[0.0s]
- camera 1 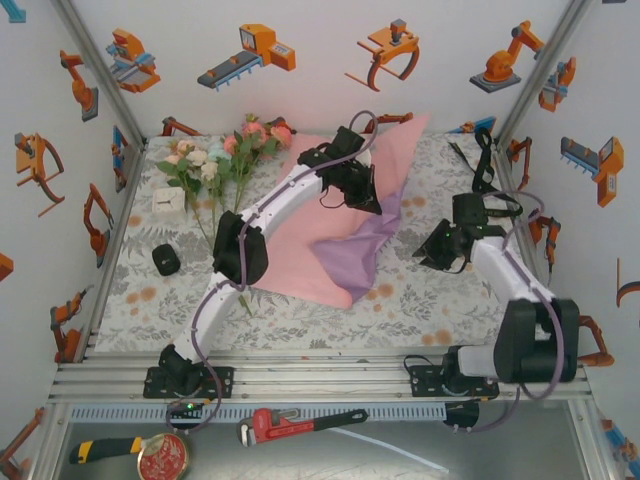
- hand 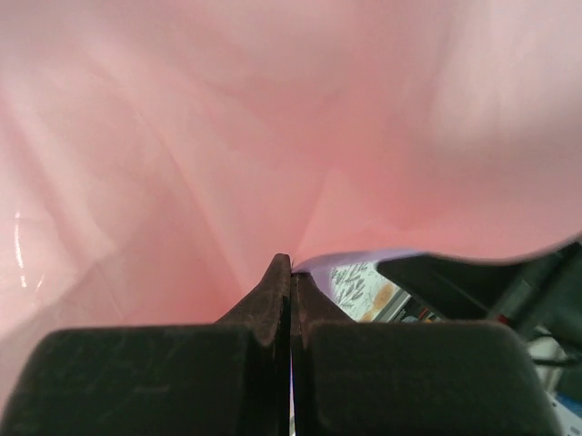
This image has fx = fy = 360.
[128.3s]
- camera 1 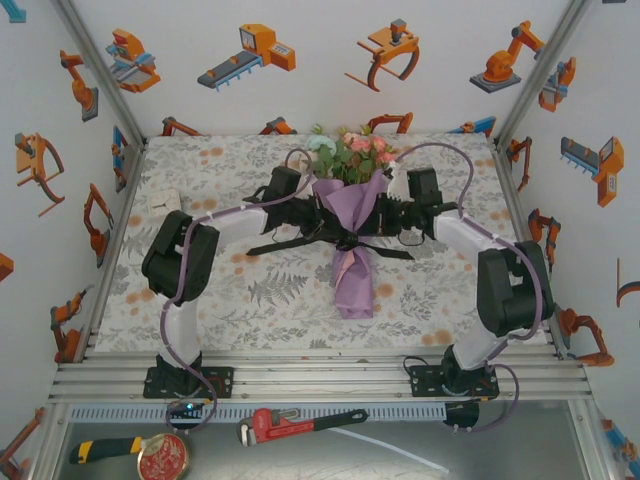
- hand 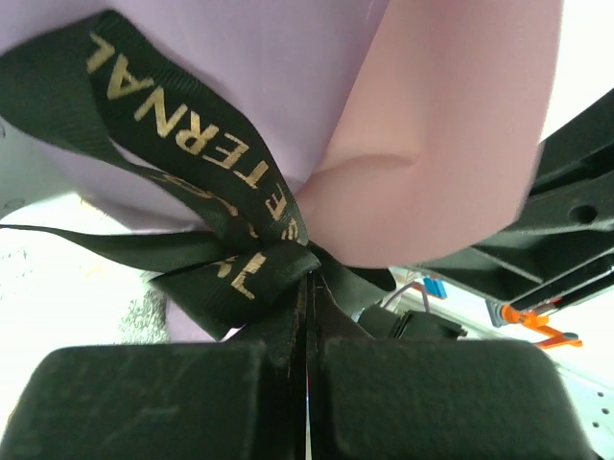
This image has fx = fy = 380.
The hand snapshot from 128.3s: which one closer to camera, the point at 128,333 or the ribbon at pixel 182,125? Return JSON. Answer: {"answer": "ribbon at pixel 182,125"}
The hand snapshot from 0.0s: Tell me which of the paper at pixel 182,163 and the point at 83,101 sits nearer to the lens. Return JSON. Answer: {"answer": "point at 83,101"}
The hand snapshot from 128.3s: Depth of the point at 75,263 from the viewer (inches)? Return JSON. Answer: {"answer_in": 6.0}
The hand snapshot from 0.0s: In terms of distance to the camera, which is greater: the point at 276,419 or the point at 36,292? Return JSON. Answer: {"answer": "point at 36,292"}
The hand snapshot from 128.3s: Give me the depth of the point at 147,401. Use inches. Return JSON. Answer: {"answer_in": 1.2}
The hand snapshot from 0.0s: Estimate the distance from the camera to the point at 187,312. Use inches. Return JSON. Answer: {"answer_in": 9.5}
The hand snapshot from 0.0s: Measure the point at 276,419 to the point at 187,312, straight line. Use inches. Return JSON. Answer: {"answer_in": 7.3}
